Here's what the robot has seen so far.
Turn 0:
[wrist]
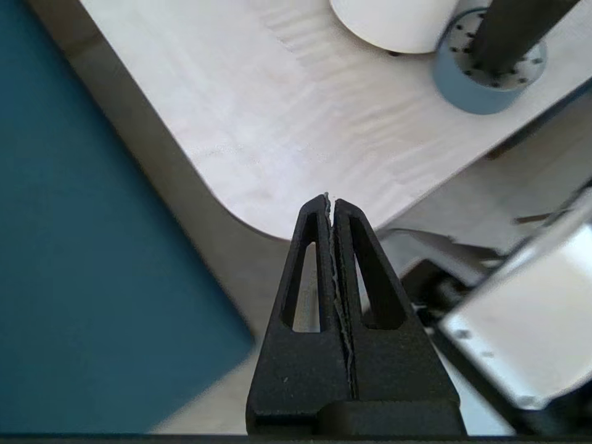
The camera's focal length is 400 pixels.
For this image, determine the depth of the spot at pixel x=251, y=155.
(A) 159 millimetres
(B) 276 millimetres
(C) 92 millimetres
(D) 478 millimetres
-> D
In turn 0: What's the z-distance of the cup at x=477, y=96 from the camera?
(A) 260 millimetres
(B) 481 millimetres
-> B
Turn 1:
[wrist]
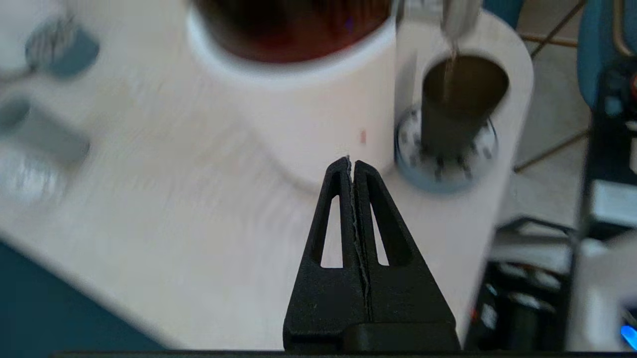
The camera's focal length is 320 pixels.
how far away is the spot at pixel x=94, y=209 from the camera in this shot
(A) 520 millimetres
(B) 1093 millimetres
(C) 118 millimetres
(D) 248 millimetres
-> A
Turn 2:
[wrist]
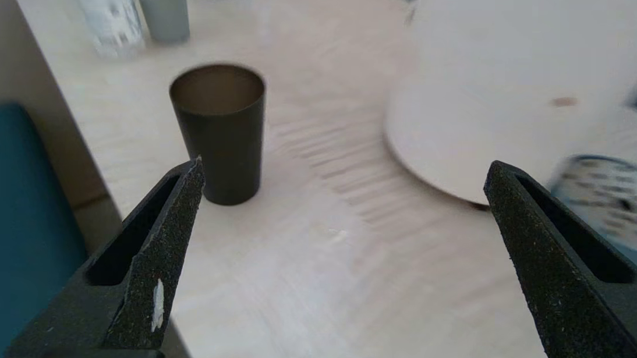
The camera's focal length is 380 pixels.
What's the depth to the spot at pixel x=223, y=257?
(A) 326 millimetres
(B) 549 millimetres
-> A
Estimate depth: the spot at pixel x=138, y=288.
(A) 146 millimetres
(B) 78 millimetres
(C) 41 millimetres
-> B
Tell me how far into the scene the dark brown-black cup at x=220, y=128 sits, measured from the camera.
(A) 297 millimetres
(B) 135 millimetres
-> A
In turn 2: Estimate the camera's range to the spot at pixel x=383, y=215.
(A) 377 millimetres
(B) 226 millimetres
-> A
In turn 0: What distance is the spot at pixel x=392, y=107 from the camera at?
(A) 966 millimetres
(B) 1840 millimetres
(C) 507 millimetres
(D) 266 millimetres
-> C
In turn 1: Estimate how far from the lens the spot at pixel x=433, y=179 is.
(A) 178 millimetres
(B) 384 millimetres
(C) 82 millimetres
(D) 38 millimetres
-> B
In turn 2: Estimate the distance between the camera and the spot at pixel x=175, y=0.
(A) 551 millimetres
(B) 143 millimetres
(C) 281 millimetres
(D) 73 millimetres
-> A
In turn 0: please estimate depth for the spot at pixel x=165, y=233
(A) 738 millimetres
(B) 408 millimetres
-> A
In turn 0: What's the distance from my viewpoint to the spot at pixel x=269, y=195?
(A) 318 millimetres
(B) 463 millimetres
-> B
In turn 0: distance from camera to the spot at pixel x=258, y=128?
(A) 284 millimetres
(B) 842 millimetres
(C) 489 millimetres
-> C
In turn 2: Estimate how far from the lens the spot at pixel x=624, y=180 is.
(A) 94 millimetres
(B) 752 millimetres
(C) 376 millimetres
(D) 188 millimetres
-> C
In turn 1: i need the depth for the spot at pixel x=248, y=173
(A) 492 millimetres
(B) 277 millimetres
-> A
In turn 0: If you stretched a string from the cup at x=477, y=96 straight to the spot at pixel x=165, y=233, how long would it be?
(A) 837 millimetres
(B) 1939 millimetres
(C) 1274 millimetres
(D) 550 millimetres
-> D
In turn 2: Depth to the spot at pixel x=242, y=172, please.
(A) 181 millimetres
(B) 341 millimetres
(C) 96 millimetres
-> B
